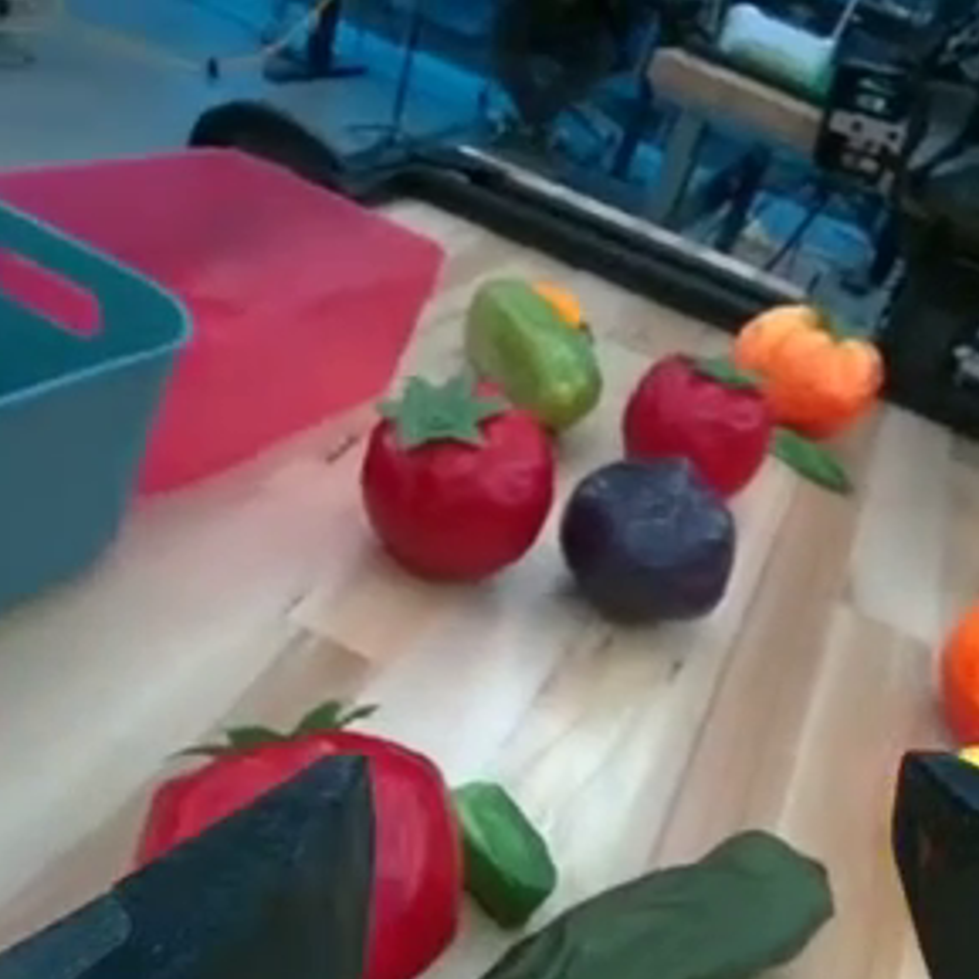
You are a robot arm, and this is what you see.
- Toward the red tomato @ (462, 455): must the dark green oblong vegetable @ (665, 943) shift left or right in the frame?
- Left
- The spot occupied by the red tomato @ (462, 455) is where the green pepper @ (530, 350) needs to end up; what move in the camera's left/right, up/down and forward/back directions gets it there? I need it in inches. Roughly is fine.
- Left 1 inch, then down 3 inches, then back 6 inches
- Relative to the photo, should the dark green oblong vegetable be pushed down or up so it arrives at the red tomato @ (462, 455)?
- Up
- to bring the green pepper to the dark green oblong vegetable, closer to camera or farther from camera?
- Closer
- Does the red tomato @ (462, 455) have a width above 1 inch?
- Yes
